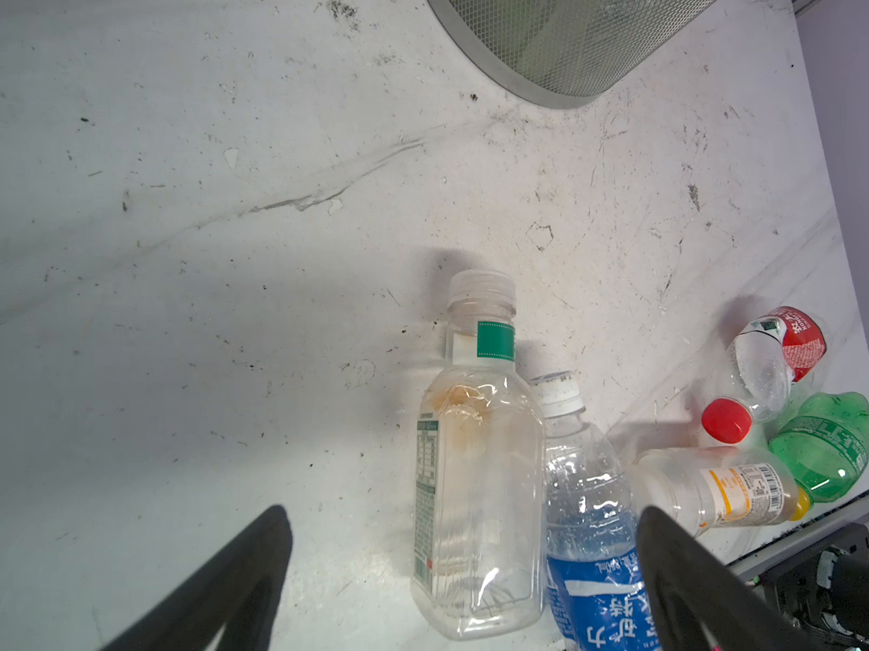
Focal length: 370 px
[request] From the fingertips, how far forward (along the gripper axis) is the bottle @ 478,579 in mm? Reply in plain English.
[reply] It's 36 mm.
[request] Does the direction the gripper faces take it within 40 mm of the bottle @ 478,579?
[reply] no
